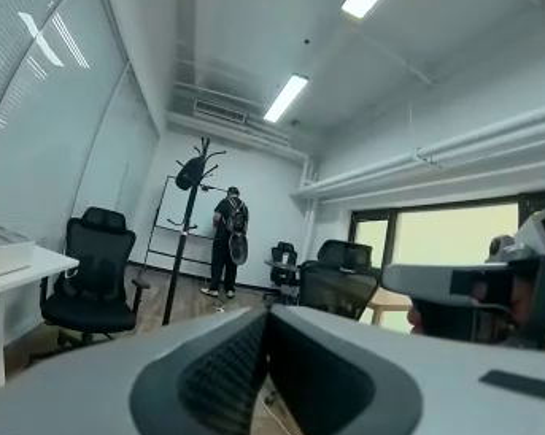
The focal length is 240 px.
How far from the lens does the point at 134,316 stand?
4.235ft

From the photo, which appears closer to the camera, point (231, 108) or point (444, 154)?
point (444, 154)

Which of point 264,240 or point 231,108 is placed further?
point 264,240

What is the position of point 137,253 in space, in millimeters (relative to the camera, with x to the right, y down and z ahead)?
(-2222, 634, 3655)

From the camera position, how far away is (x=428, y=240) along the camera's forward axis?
8.152ft

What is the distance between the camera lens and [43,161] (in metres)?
1.088

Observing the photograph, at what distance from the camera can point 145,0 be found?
143.8 cm

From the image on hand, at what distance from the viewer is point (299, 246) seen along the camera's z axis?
4.460 meters

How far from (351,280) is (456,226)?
5.381ft

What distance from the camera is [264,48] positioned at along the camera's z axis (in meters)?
2.582

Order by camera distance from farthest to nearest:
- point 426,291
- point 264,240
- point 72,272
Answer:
point 264,240 > point 72,272 > point 426,291

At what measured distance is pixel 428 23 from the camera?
1.655 meters

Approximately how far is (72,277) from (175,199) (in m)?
2.602

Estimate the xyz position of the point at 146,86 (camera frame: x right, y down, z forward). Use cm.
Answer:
(-147.0, -150.6, 232.9)

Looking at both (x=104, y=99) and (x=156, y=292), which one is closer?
(x=104, y=99)

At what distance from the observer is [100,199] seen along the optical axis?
2103 millimetres

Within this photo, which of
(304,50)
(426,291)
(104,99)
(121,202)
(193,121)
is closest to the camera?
(426,291)

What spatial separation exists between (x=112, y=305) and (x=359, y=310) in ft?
5.280

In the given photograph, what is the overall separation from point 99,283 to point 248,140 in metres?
3.178

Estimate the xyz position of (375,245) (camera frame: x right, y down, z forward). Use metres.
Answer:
(1.441, 0.408, 3.236)

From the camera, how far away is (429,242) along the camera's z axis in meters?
2.465

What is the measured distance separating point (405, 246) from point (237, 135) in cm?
301.8

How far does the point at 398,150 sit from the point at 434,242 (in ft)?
3.760
